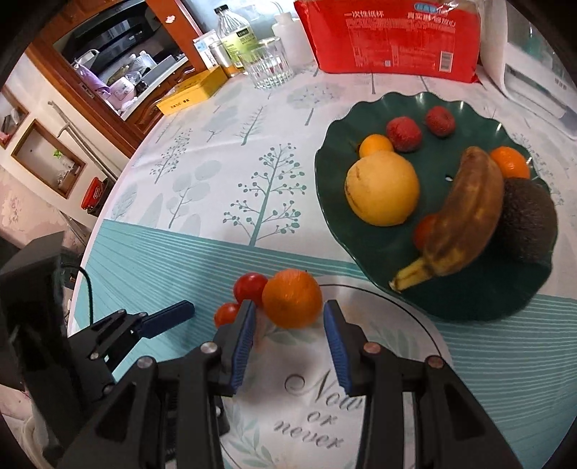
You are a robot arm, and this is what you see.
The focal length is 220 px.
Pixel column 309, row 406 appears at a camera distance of 12.8cm.
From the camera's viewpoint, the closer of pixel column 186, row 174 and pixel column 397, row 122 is pixel column 397, row 122.
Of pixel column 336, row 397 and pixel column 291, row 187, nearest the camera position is pixel column 336, row 397.
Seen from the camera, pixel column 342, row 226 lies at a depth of 15.0cm.
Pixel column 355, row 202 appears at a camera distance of 14.0cm.
